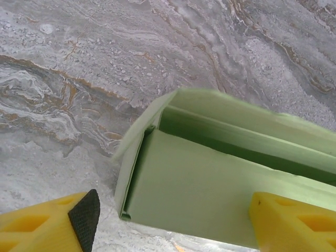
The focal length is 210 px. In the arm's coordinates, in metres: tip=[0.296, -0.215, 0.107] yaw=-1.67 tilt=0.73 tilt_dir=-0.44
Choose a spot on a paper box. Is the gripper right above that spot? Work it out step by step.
Paper box: at (210, 178)
Where the gripper would land: (173, 203)
Offset right in the image: about 0.015 m
Offset up in the image: about 0.011 m
Image right, in the arm's axes = (cos(yaw), sin(yaw)) = (cos(-1.67), sin(-1.67)) = (-0.099, -0.995)
Image up, in the arm's axes = (-sin(yaw), cos(yaw)) = (0.995, -0.099)
Move = offset right * image right + offset up * image up = 0.015 * (-0.099, -0.995) + 0.011 * (0.995, -0.099) = (0.009, -0.016) m
Goal = tip + move = (0.296, -0.215) + (0.009, -0.016) = (0.305, -0.231) m
Length of the move = sqrt(0.009^2 + (-0.016)^2) = 0.018 m
Lined up (within 0.02 m)? 0.018 < 0.02, so yes
